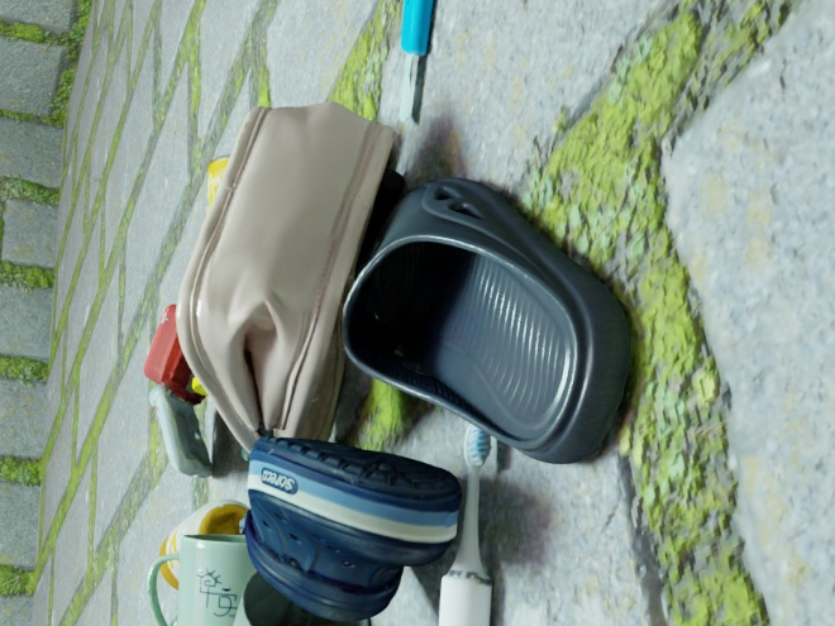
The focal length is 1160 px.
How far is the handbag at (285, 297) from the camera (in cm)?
74.8
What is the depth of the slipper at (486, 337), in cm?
60.6
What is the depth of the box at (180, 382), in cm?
111.2
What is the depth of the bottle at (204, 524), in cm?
105.0
